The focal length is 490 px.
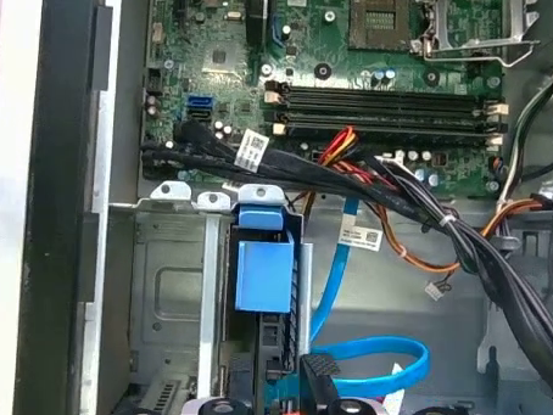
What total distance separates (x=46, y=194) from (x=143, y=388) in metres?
0.20

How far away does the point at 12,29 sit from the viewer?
333 millimetres

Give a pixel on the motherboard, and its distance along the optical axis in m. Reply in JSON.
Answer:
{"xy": [347, 28], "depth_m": 0.333}

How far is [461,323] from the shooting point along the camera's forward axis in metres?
0.35

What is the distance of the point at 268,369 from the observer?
0.613 ft

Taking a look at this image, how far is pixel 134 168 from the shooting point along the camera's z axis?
292 millimetres

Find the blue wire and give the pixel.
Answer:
(372, 387)

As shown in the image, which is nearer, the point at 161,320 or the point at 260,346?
the point at 260,346

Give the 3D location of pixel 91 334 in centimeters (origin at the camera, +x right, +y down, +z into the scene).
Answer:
(-6.6, 4.5, 17.0)

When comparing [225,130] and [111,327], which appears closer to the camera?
[111,327]

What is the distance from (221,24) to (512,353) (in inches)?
10.87

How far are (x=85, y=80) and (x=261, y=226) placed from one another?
0.08m

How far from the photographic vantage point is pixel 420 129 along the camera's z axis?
1.033 ft

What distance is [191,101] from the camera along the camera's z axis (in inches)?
12.52

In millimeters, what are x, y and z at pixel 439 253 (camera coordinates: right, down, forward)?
(112, 32, 344)

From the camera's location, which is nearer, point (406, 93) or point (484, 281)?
point (484, 281)

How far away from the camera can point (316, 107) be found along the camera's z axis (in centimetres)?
31.7

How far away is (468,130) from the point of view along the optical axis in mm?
320

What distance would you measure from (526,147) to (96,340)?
31.2 cm
